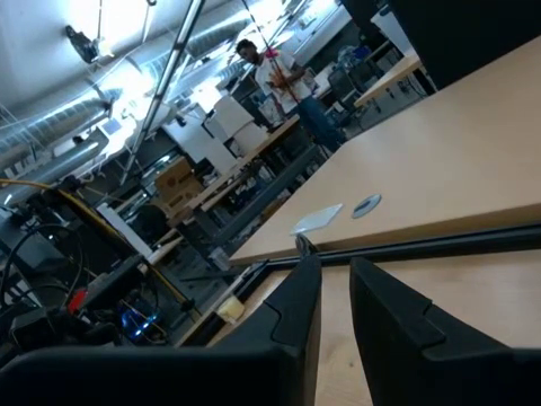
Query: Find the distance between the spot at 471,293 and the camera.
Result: approx. 324 millimetres
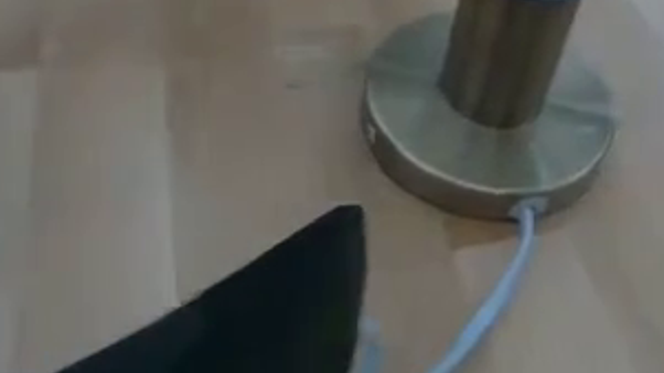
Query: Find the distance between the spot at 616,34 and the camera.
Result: approx. 308 millimetres
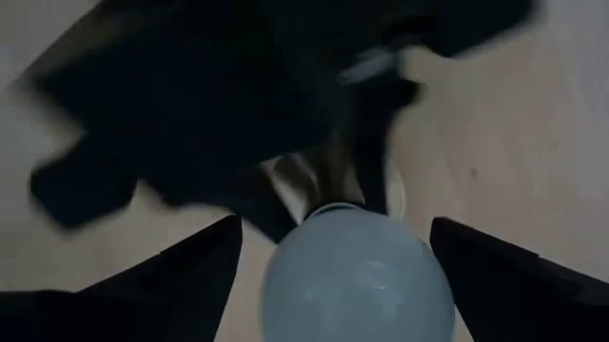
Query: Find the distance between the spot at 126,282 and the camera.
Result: approx. 62 millimetres
